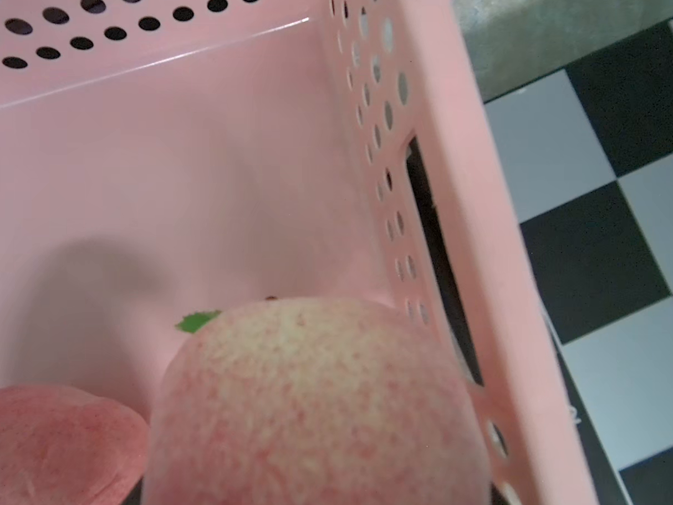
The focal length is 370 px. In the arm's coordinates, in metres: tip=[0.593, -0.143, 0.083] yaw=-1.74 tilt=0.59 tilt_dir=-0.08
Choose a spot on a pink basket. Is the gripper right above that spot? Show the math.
Pink basket: pixel (102, 122)
Going straight down, the gripper lands at: (308, 467)
Gap right in the picture ≈ -0.097 m
Gap up in the picture ≈ 0.116 m
Picture right, in the arm's axes = (cos(yaw), sin(yaw)) = (cos(-1.74), sin(-1.74)) = (-0.168, -0.986)
Picture up, in the arm's axes = (-sin(yaw), cos(yaw)) = (0.986, -0.168)
Move = gap right × picture right + gap up × picture up = -0.097 × (-0.168, -0.986) + 0.116 × (0.986, -0.168) = (0.131, 0.076) m
Target = tip + move = (0.593, -0.143) + (0.131, 0.076) = (0.724, -0.067) m
Distance to move = √(0.131² + 0.076²) = 0.151 m
Lined up (within 0.02 m)? 0.151 ≥ 0.02, so no
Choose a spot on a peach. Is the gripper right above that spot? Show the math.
Peach: pixel (317, 472)
Going straight down, the gripper lands at: (308, 467)
Gap right in the picture ≈ 0.004 m
Gap up in the picture ≈ 0.015 m
Picture right, in the arm's axes = (cos(yaw), sin(yaw)) = (cos(-1.74), sin(-1.74)) = (-0.168, -0.986)
Picture up, in the arm's axes = (-sin(yaw), cos(yaw)) = (0.986, -0.168)
Move = gap right × picture right + gap up × picture up = 0.004 × (-0.168, -0.986) + 0.015 × (0.986, -0.168) = (0.014, -0.006) m
Target = tip + move = (0.593, -0.143) + (0.014, -0.006) = (0.607, -0.149) m
Distance to move = √(0.014² + (-0.006)²) = 0.015 m
Lined up (within 0.02 m)? 0.015 < 0.02, so yes
